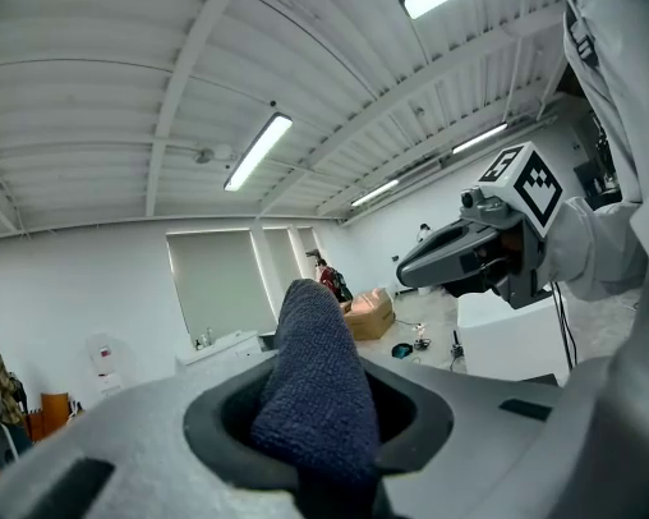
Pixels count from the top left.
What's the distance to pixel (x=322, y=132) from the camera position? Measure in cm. 211.2 cm
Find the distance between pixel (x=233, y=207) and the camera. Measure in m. 2.927 m
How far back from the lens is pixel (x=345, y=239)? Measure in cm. 495.0 cm
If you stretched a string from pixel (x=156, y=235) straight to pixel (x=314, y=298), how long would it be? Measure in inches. 121.9 in
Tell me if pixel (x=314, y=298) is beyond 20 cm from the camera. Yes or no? No
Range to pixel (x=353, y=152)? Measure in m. 2.741 m
